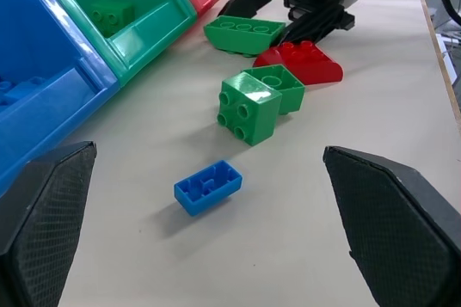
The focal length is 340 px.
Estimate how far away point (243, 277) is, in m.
0.144
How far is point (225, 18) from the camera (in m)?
0.298
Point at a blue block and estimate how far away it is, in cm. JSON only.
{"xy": [210, 186], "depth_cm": 16.8}
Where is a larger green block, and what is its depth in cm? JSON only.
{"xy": [250, 104], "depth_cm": 19.4}
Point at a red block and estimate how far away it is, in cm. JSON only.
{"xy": [304, 59], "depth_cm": 25.0}
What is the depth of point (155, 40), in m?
0.242
